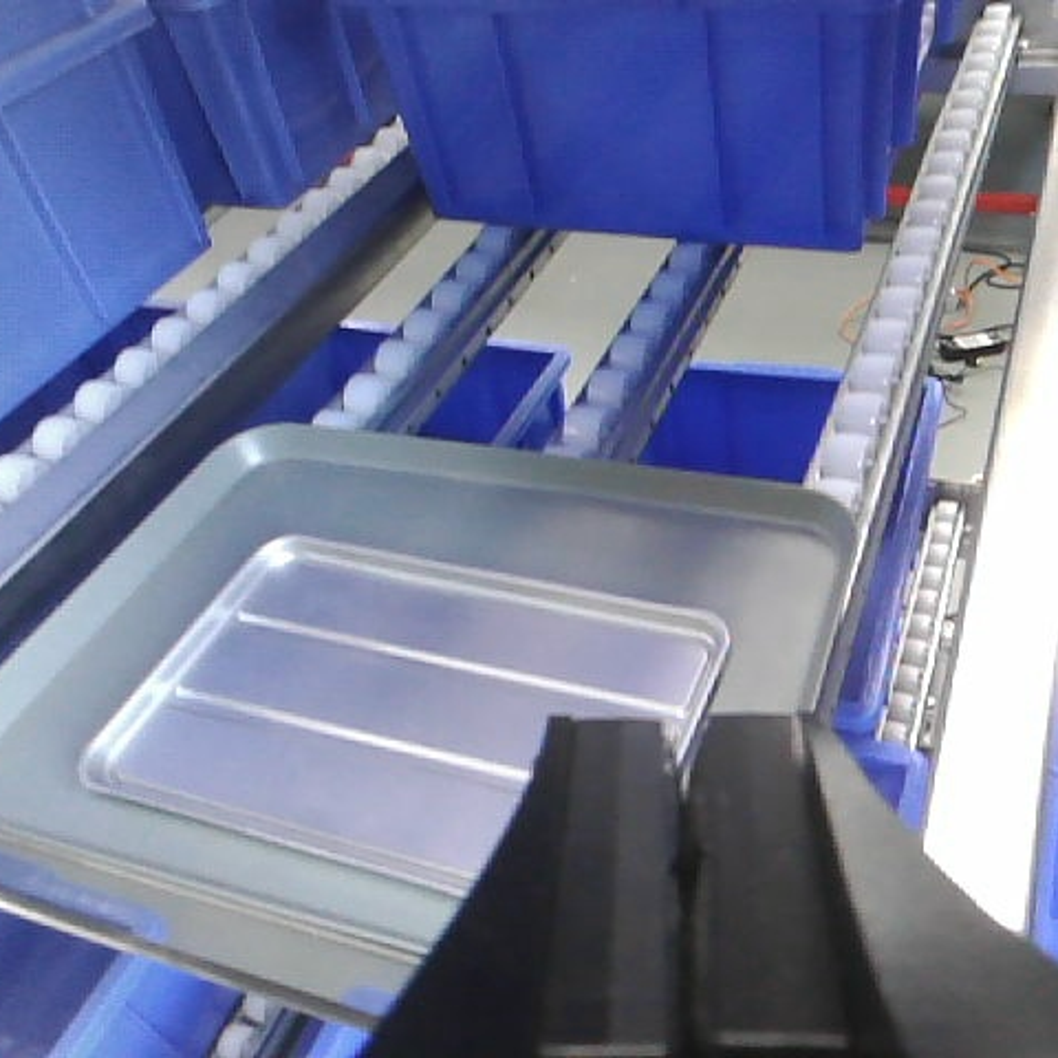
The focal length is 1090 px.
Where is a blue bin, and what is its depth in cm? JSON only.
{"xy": [704, 120], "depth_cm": 66.4}
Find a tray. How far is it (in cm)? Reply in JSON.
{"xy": [316, 931], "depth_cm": 37.1}
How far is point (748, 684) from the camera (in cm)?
44.2
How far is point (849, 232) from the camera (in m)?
0.69
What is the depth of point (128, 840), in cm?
40.3
